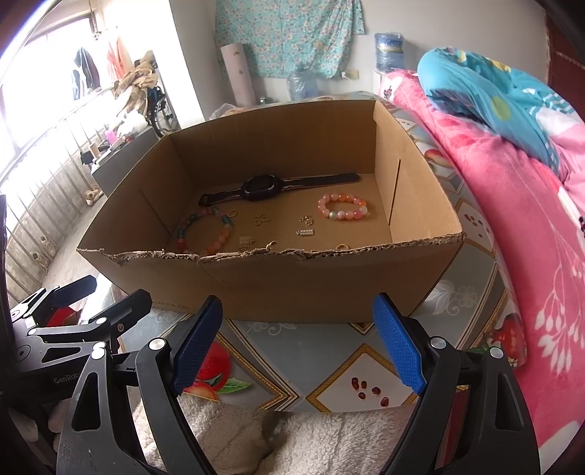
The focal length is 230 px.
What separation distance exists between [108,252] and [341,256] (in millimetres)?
234

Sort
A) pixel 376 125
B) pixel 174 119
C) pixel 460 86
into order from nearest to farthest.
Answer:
pixel 376 125 → pixel 460 86 → pixel 174 119

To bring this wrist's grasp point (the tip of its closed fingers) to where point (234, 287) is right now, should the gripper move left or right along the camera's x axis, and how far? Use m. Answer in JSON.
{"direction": "left", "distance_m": 0.042}

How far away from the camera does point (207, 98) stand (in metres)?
1.565

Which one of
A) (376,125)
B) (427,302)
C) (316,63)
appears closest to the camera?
(427,302)

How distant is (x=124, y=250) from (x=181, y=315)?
0.101 meters

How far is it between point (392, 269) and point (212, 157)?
11.69 inches

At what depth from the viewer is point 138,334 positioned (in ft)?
0.647

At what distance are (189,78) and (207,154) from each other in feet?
5.592

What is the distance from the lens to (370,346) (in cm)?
16.7

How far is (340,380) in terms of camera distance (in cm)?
15.4

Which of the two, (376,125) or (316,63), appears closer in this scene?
(376,125)

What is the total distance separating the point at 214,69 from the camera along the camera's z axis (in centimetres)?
154.1

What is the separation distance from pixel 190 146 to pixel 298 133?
0.537 ft

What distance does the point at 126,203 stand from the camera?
204 millimetres

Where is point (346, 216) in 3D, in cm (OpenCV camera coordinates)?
(5.4, -2.7, 25.3)

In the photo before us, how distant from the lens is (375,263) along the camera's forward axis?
0.104m

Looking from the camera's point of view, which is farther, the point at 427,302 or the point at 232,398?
the point at 427,302

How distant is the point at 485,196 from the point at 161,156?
1.505ft

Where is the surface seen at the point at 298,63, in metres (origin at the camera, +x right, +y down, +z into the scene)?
(-0.006, -1.634, 1.607)

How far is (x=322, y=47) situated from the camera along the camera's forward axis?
1.454 metres

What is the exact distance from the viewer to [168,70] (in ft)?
3.965

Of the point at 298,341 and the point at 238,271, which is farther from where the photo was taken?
the point at 298,341

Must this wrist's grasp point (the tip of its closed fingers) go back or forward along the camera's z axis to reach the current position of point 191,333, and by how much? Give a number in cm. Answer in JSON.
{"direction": "back", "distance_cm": 5.3}

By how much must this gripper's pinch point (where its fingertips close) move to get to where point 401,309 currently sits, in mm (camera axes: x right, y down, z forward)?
(78, 16, 25)

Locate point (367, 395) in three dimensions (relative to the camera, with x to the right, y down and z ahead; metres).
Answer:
(0.054, 0.123, 0.141)

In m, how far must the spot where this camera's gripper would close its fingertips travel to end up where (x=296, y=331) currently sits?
0.072
